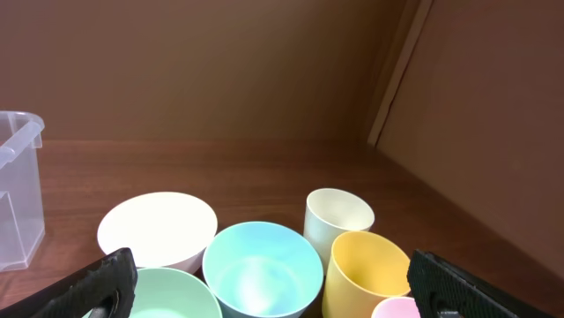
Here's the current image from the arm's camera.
**Which one, up or down in the camera frame, makes the tool point straight at the light blue bowl at 263,268?**
To point straight at the light blue bowl at 263,268, the robot's hand shifts in its camera picture down.

**do i go right to grab the light blue bowl at 263,268?**
No.

**Tell me the distance from the viewpoint to the container at 22,223.**
The container at 22,223 sits 0.275 metres from the camera.

**What's the sideways correction so the jaws line up with the container at 22,223?**
The horizontal offset in the image from the tool tip to the container at 22,223 is 0.251 metres to the left.

**Measured only along the gripper's pointing direction, how far away from the fingertips is the light blue bowl at 263,268?**
The forward offset of the light blue bowl at 263,268 from the gripper's fingertips along the tool axis is 0.177 metres.

